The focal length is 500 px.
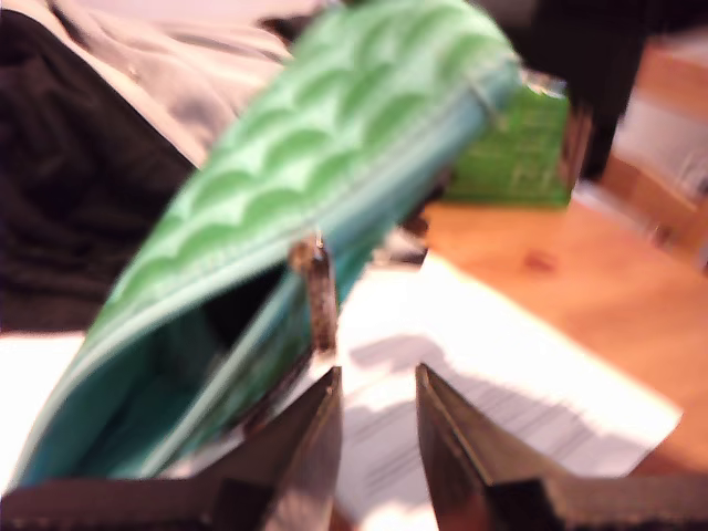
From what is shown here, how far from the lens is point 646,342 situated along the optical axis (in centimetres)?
37.6

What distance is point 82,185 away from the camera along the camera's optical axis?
383 millimetres

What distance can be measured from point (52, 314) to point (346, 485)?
0.719 ft

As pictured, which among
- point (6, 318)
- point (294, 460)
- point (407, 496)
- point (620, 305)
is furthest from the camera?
point (620, 305)

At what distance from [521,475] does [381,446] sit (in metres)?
0.205

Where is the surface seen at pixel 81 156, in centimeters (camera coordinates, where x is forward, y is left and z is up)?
(37.3, 20.8, 8.5)

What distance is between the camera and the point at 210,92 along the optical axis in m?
0.407

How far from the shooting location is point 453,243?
0.481 meters

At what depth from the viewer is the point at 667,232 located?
1.985 ft

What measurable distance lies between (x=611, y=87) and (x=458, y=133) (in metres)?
0.074

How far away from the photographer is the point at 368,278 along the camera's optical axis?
0.411 meters

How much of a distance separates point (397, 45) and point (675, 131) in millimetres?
1180

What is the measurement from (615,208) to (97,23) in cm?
62.8

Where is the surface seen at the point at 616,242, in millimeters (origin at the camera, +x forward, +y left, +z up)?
(516, -262, 29)

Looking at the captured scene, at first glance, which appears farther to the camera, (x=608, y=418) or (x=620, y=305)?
(x=620, y=305)

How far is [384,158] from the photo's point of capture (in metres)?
0.104

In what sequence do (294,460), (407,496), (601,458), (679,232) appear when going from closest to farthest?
(294,460) → (407,496) → (601,458) → (679,232)

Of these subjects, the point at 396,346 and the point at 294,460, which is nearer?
the point at 294,460

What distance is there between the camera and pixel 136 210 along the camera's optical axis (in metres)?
0.409

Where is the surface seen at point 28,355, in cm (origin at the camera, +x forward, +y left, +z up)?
(30.5, 20.3, -5.1)

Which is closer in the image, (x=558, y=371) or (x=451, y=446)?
(x=451, y=446)

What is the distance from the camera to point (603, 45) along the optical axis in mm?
140

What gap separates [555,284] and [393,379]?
19.7 centimetres
